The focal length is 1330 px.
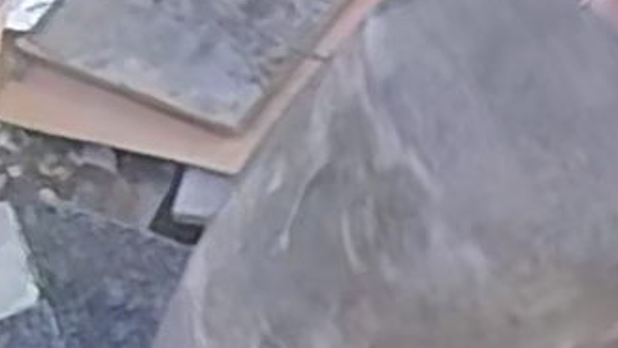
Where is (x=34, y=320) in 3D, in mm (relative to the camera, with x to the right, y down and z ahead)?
(-71, 38, 348)

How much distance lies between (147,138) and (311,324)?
4.766 ft

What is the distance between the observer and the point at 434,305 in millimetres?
175

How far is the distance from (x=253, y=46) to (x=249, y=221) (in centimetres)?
143.2

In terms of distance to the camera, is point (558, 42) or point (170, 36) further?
point (170, 36)

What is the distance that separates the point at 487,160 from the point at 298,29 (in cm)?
144.7

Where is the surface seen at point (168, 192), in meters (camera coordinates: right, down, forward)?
(-0.168, 0.023, 1.611)

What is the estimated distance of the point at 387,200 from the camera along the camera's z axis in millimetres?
172

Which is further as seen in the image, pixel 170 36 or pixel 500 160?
pixel 170 36

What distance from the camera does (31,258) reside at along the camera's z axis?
0.357 m

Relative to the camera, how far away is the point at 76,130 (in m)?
1.708

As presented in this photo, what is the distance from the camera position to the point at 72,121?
5.607ft

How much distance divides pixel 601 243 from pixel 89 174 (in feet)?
5.014

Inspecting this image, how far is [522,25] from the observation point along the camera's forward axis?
7.57 inches

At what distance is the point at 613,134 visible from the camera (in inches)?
7.32

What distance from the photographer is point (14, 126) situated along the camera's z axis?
5.711 feet

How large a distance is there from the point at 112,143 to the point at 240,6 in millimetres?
235

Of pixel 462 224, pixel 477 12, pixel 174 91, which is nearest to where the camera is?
pixel 462 224

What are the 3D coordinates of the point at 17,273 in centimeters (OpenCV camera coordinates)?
(-7.7, 2.6, 35.5)

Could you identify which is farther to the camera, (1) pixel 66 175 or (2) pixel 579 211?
(1) pixel 66 175

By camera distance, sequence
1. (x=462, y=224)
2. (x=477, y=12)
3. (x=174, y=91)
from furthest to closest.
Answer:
1. (x=174, y=91)
2. (x=477, y=12)
3. (x=462, y=224)

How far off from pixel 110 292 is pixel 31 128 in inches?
56.00

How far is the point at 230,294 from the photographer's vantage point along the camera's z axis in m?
0.203
